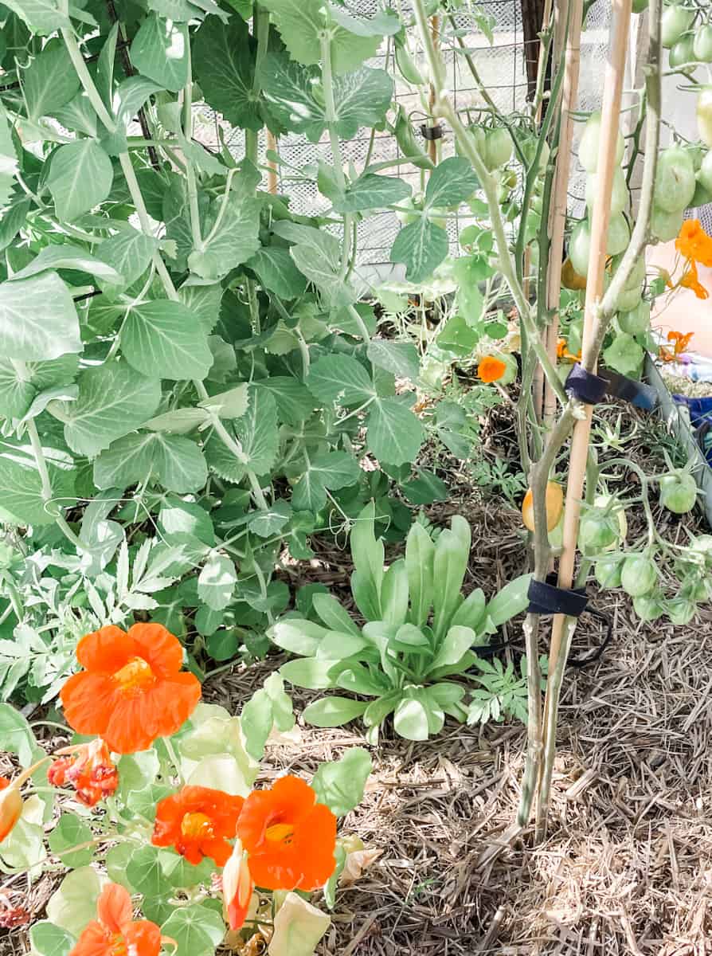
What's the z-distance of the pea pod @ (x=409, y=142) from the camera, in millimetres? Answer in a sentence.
In camera coordinates, the pea pod @ (x=409, y=142) has a depth of 1333 millimetres.
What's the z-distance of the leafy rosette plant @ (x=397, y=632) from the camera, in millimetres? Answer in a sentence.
In camera coordinates, the leafy rosette plant @ (x=397, y=632) has a depth of 1329 millimetres.
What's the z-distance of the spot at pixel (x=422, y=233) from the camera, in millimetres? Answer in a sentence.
In camera coordinates, the spot at pixel (x=422, y=233) has a depth of 1232 millimetres.
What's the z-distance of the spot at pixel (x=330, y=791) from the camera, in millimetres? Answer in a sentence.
In camera coordinates, the spot at pixel (x=330, y=791) has a depth of 1179 millimetres.
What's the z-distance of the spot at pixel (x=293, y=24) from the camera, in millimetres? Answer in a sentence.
In camera coordinates, the spot at pixel (x=293, y=24) has a depth of 1140 millimetres.
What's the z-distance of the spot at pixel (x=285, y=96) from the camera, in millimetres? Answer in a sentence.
In camera coordinates, the spot at pixel (x=285, y=96) has a depth of 1225 millimetres.
